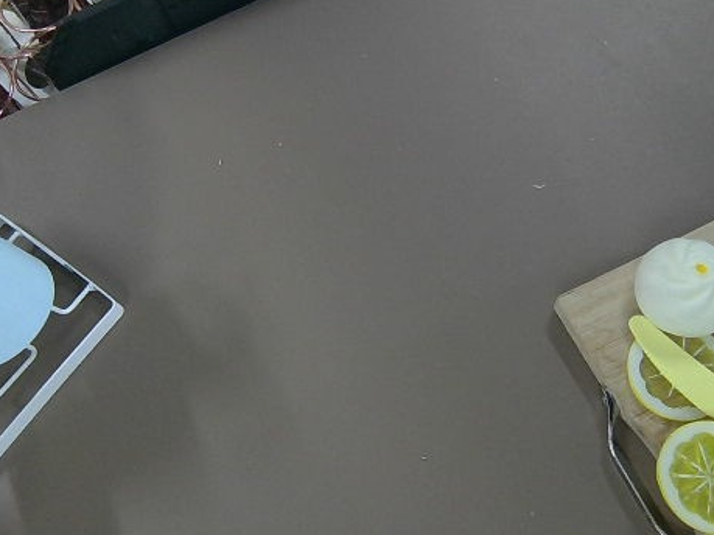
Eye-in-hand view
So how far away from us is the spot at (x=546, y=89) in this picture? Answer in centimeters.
About 52.4 centimeters
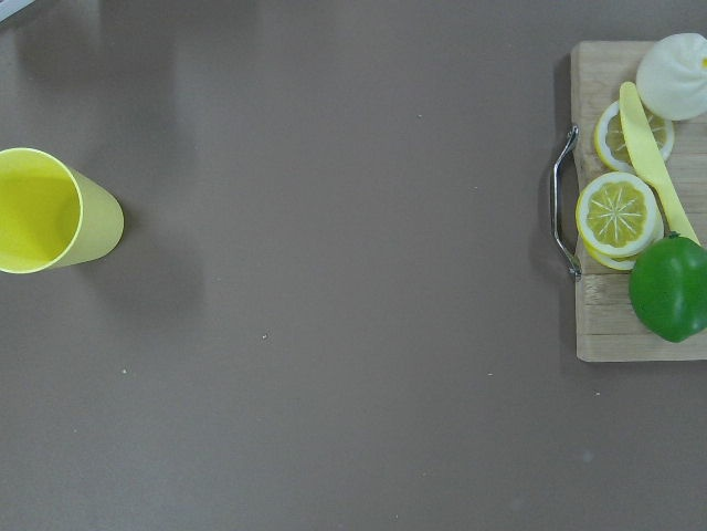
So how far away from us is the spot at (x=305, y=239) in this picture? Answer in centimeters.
About 38.6 centimeters
